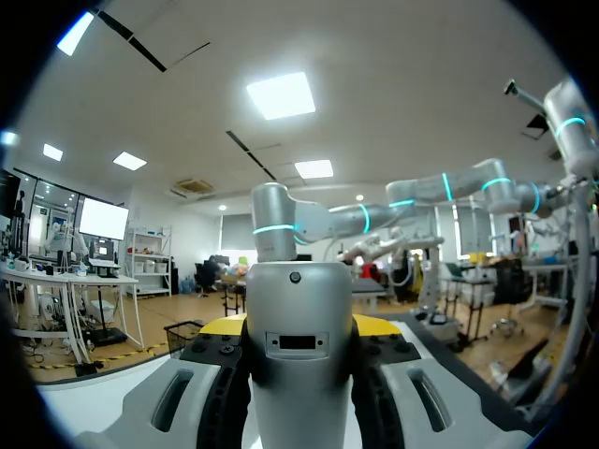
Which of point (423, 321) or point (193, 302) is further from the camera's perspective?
point (193, 302)

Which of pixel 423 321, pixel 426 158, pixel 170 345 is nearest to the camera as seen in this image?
pixel 170 345

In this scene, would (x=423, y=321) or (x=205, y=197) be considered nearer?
(x=423, y=321)

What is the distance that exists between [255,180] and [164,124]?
2.263 meters

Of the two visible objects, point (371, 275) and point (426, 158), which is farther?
point (371, 275)

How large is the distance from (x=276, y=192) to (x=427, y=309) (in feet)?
7.667

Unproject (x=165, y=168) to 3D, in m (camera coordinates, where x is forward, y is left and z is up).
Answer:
(2.950, 2.628, 1.189)

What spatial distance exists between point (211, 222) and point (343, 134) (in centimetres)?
519.4

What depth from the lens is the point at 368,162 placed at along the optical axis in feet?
10.329

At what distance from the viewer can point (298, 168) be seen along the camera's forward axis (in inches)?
135.18

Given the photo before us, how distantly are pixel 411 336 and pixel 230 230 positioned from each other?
5.996 m

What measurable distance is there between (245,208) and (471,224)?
6.382 metres

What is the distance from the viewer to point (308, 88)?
1564 mm

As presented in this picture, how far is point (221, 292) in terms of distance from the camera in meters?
5.381

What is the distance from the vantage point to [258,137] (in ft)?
8.149

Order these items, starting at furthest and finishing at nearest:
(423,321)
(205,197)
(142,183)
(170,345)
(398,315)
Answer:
(205,197) > (142,183) > (423,321) > (398,315) > (170,345)

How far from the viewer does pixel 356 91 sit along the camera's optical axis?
163.5 centimetres

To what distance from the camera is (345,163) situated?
324.7 centimetres

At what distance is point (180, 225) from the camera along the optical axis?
4.793 metres

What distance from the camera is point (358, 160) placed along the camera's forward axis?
10.247ft

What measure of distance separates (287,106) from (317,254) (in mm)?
4213

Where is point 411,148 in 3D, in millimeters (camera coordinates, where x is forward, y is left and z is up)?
(2569, -1669, 1298)

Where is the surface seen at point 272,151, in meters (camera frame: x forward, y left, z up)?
(2.840, 0.478, 1.233)
